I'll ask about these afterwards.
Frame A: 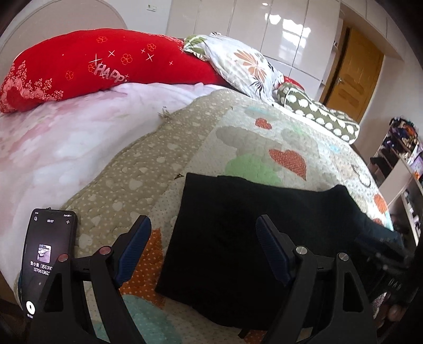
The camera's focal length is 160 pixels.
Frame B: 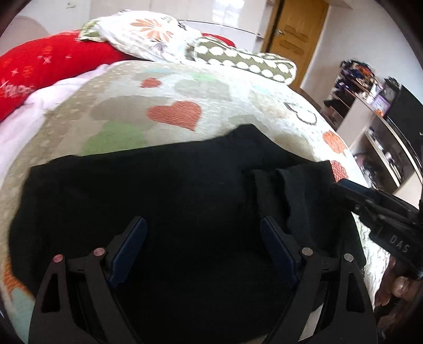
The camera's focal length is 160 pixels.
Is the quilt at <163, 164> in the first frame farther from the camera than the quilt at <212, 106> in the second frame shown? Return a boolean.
false
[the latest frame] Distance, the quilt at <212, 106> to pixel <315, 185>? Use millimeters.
219 mm
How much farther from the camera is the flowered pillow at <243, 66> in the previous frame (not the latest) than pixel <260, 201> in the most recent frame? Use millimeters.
346 mm
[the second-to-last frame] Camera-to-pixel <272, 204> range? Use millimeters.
166 mm
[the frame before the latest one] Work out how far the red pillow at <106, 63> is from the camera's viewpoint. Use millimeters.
348 mm
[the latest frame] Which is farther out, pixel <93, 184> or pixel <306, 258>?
pixel <93, 184>
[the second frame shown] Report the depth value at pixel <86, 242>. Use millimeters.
90 mm
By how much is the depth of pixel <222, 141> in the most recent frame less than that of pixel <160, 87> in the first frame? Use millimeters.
247 mm
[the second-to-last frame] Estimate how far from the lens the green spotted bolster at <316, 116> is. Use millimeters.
510 mm
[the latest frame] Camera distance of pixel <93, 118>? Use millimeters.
216 mm
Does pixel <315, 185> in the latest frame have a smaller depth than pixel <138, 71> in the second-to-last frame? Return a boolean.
true
